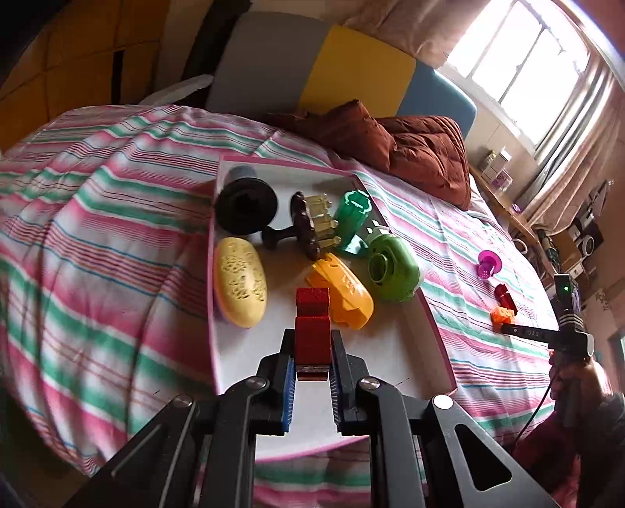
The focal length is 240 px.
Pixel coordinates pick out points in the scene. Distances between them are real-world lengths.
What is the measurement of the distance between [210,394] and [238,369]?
28mm

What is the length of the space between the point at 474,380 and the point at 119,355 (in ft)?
1.152

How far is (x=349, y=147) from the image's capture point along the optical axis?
1.331 feet

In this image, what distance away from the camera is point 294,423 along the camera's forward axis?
0.477 ft

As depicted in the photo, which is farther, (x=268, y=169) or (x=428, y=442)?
(x=268, y=169)

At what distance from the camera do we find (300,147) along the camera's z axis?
1.267ft

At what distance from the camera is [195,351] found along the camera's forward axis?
0.501 feet

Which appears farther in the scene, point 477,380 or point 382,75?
point 382,75

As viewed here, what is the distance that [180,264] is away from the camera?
18.1 cm

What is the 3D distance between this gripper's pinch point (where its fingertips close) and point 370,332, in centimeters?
9.8

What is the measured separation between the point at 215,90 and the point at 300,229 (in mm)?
967

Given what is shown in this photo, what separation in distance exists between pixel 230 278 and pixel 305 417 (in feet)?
0.371

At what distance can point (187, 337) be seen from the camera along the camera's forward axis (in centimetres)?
15.6

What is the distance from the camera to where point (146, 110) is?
33.2 cm

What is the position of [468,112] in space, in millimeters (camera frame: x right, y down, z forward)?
(728, -739, 736)

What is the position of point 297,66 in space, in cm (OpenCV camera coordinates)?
(-4.9, -79.1, 66.5)

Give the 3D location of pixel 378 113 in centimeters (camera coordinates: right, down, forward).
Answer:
(27.7, -64.9, 79.3)

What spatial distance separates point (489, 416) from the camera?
192mm

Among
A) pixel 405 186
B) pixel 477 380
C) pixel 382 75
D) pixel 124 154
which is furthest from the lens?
pixel 382 75

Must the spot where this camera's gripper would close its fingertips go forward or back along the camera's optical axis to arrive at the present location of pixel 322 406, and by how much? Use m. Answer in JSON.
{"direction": "forward", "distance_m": 0.029}

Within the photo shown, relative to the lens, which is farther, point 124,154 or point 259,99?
point 259,99

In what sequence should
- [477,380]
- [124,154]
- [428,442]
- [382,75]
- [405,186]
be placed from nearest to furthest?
[428,442], [477,380], [124,154], [405,186], [382,75]

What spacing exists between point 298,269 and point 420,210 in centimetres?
31.6

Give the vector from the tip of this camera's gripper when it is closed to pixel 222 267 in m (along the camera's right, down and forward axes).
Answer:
(-0.063, -0.039, 0.034)

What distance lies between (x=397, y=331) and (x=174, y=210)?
26.3 centimetres

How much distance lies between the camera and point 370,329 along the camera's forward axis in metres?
0.211

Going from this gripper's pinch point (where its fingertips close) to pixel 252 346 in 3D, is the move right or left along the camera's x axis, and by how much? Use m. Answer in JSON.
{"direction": "left", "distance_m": 0.043}
